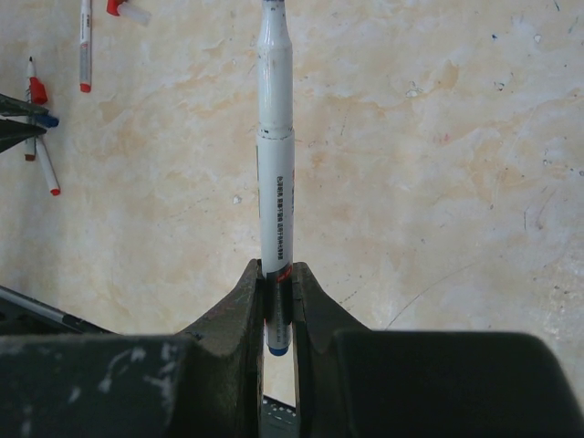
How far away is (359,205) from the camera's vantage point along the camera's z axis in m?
0.281

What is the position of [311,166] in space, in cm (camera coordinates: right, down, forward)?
(1.6, -4.6, 29.8)

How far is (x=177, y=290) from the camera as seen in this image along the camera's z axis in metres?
0.353

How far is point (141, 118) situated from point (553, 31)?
363 millimetres

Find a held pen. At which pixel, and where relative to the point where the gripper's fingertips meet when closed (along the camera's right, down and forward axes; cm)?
[275,164], offset (-0.1, -3.5, -5.3)

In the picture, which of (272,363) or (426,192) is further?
(272,363)

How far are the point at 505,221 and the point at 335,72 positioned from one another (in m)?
0.172

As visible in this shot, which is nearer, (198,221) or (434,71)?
(434,71)

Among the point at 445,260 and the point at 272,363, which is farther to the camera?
the point at 272,363

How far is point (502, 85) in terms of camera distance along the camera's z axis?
242 mm

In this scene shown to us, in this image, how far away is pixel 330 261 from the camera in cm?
28.9

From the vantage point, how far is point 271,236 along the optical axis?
0.109 m

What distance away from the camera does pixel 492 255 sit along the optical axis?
242 millimetres

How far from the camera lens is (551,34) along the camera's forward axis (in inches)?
9.11

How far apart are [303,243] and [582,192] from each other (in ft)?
0.633

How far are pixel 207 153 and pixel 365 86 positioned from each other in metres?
0.157

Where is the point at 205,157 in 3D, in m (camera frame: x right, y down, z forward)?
(-0.083, -0.062, 0.343)

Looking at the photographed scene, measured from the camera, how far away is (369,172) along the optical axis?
0.278m
